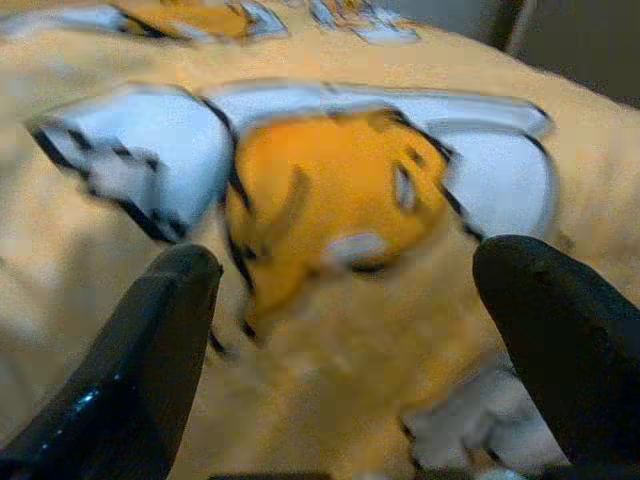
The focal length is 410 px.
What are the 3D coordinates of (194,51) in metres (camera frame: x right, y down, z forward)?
(-0.099, -0.147, 0.319)

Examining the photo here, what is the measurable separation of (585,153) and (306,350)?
0.244 meters

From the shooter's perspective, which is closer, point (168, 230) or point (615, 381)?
point (615, 381)

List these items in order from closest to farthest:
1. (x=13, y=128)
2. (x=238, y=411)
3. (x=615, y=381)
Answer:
(x=615, y=381) < (x=13, y=128) < (x=238, y=411)

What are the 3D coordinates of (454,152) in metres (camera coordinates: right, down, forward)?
(0.090, -0.056, 0.269)

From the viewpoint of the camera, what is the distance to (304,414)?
269mm

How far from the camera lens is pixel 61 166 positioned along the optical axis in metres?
0.205

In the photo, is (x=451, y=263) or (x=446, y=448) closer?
(x=451, y=263)

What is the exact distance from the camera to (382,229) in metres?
0.245

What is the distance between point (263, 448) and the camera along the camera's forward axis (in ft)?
0.889

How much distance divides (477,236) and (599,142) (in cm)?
13.7

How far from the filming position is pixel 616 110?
0.345 m

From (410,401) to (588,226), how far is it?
0.177 m

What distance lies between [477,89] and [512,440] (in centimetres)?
29.7

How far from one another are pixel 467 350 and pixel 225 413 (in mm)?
166

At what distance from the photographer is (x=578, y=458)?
0.236 feet

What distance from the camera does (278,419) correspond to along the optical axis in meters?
0.264

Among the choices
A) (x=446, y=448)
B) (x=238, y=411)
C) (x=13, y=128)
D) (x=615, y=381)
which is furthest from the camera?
(x=446, y=448)

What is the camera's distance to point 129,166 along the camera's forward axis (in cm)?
21.4

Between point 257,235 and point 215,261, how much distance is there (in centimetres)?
12.6

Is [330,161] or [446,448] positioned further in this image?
[446,448]

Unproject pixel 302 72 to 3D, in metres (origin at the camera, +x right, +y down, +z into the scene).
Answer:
(-0.014, -0.128, 0.313)

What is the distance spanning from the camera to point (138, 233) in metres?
0.208
